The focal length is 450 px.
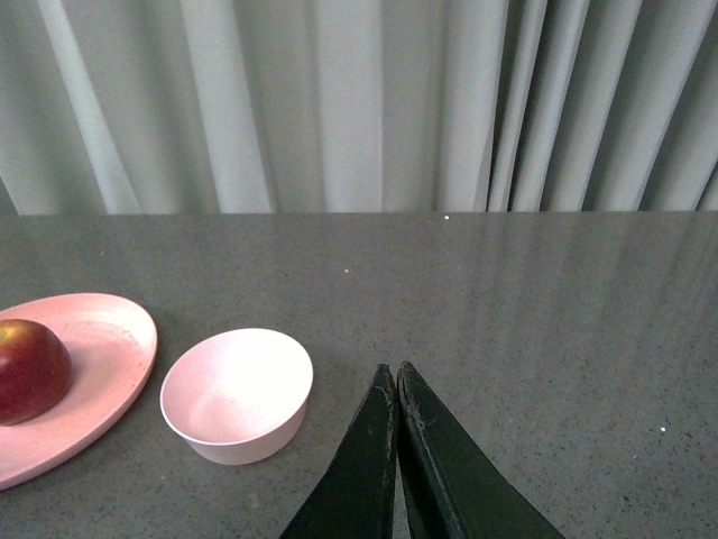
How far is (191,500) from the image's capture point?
1.067 feet

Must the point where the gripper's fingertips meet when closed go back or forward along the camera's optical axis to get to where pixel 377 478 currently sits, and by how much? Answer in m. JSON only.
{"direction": "back", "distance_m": 0.035}

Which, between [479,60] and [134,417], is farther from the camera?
[479,60]

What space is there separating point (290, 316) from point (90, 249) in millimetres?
354

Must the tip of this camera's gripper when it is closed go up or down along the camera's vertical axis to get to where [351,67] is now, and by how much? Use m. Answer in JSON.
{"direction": "up", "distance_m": 0.310}

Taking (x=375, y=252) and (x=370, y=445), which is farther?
(x=375, y=252)

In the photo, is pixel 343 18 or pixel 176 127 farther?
pixel 176 127

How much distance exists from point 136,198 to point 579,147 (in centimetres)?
70.7

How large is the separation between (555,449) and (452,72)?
49.9cm

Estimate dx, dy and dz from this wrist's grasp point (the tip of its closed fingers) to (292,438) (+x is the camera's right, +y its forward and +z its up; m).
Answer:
(-0.064, 0.270, -0.113)

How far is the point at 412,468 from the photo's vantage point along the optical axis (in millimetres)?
82

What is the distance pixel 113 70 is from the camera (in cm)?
62.1

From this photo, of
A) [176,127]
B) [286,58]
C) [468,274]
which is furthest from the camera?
[176,127]

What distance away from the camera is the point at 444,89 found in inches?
25.25

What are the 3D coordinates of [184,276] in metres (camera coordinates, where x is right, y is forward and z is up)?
(-0.229, 0.584, -0.002)

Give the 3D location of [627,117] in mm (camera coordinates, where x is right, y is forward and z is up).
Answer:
(392, 647, 230)

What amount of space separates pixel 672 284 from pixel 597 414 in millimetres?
275

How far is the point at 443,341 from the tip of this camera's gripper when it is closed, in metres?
0.381

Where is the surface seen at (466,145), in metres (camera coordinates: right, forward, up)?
(0.160, 0.668, 0.194)

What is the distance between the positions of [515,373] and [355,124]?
426 millimetres

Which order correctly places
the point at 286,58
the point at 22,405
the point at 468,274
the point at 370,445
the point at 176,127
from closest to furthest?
the point at 370,445 < the point at 22,405 < the point at 468,274 < the point at 286,58 < the point at 176,127

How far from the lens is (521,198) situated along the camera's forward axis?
723 mm

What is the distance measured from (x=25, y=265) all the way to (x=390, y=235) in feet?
1.700

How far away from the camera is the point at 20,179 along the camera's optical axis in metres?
0.730

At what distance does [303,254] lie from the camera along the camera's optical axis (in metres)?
0.631

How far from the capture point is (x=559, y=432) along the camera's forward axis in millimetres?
372

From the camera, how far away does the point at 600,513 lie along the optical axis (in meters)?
0.313
